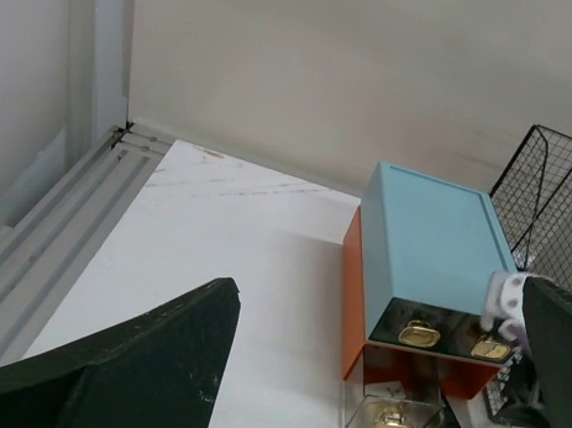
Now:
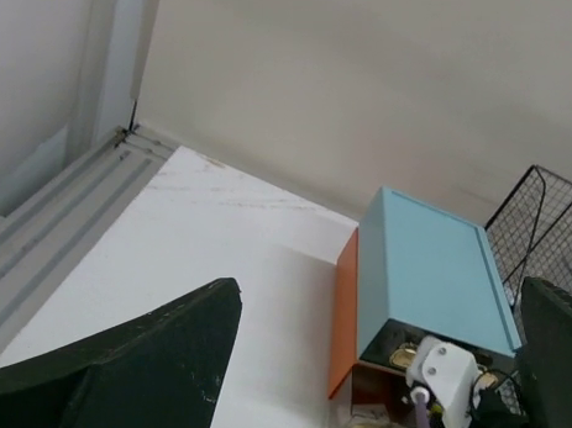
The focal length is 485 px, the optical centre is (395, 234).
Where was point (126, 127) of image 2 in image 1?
[122, 126]
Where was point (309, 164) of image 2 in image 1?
[307, 146]
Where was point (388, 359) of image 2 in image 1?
[397, 337]
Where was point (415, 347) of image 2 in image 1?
[423, 323]
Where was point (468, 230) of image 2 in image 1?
[472, 198]
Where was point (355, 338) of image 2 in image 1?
[363, 318]
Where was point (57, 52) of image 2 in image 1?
[41, 57]
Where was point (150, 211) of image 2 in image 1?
[151, 209]
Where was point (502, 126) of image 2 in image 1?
[499, 87]
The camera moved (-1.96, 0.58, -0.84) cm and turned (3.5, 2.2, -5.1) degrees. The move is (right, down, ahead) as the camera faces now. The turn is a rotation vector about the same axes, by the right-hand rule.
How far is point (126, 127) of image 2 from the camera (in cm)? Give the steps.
Same point in image 1: (122, 126)
Lens distortion: small
With the camera's turn undone = (122, 126) rotated by (-3.5, -2.2, 5.1) degrees = (110, 130)
Disparity in x = 110 - 126 = -16 px
Pixels from centre = 110 - 395 = -285 px
Depth = (focal length * move right - pixels from centre * move ahead) / disparity = (485 * (-1.96) - (-285) * (-0.84)) / (-16) = (-950.6 - 239.4) / (-16) = -1190 / (-16) = 74.4 cm
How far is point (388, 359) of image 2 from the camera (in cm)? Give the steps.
Same point in image 1: (397, 337)
Lens distortion: small
With the camera's turn undone = (397, 337) rotated by (-3.5, -2.2, 5.1) degrees = (368, 367)
Disparity in x = 368 - 388 = -20 px
Pixels from centre = 368 - 395 = -27 px
Depth = (focal length * move right - pixels from centre * move ahead) / disparity = (485 * (-1.96) - (-27) * (-0.84)) / (-20) = (-950.6 - 22.68) / (-20) = -973.28 / (-20) = 48.7 cm
